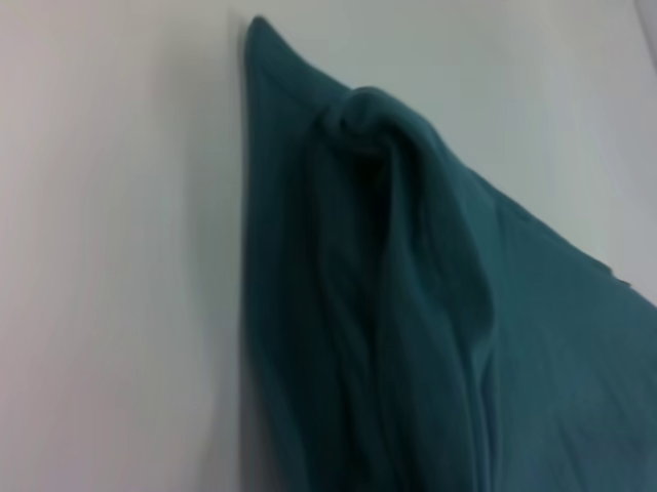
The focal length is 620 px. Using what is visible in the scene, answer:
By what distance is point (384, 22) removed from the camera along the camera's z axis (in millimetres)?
337

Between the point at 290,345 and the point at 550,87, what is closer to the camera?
the point at 290,345

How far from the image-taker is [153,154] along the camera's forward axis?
19.1 centimetres

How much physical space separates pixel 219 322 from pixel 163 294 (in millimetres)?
20

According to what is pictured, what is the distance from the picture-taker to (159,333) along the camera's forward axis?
0.17 meters

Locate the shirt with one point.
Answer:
(411, 309)

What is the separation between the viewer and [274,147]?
23.3 cm

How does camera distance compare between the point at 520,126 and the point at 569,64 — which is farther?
the point at 569,64

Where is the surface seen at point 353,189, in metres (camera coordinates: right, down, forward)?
(0.012, -0.023, 0.239)

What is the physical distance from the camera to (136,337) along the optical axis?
6.60 inches

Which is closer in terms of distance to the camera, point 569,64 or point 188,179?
point 188,179

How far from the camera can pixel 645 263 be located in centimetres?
57.9

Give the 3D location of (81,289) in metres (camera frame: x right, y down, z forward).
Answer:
(-0.061, 0.010, 0.160)

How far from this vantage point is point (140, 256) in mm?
176

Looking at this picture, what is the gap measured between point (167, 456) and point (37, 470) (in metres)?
0.03

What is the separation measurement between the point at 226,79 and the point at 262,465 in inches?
5.25

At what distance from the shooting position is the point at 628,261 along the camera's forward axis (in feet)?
1.77

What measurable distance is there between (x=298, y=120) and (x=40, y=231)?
11.9 cm
